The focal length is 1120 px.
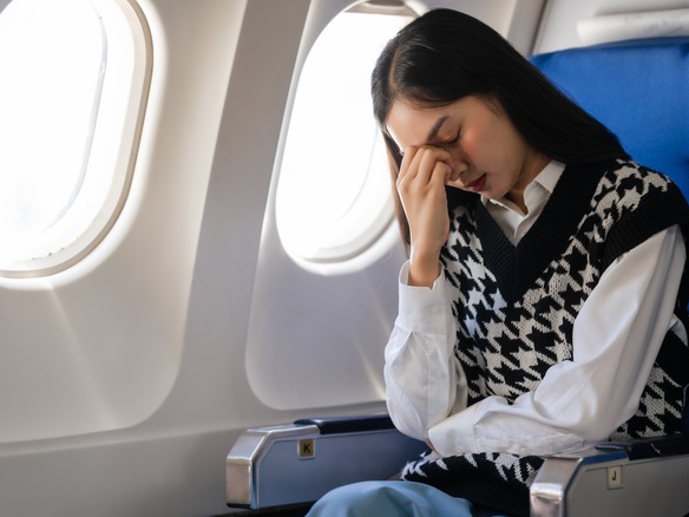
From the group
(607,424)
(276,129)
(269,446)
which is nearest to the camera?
(607,424)

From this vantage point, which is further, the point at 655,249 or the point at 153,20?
the point at 153,20

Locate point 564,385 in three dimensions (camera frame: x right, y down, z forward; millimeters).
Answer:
(438, 253, 2216)

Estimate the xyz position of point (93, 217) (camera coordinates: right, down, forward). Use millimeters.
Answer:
(-696, -113, 3125)

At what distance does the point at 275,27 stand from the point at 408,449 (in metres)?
1.17

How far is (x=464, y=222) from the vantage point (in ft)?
8.60

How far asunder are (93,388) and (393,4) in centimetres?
146

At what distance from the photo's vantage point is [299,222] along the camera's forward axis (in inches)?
147

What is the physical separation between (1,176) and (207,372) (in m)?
0.78

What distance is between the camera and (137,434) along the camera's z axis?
306cm

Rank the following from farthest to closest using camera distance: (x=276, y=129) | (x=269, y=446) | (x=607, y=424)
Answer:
(x=276, y=129) → (x=269, y=446) → (x=607, y=424)

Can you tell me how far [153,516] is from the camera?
3093 millimetres

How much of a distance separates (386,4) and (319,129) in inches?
23.5

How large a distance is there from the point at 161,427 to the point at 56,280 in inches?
19.7

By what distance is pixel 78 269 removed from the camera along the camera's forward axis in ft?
9.91

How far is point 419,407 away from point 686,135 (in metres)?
0.89

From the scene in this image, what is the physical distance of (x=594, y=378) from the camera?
217 centimetres

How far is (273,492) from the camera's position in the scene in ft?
8.51

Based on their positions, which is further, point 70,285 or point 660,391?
point 70,285

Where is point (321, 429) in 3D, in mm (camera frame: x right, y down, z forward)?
(-55, 409, 2686)

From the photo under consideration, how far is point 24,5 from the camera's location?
2.98 m

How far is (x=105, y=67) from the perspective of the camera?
3120 millimetres

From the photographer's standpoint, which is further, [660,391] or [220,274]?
[220,274]
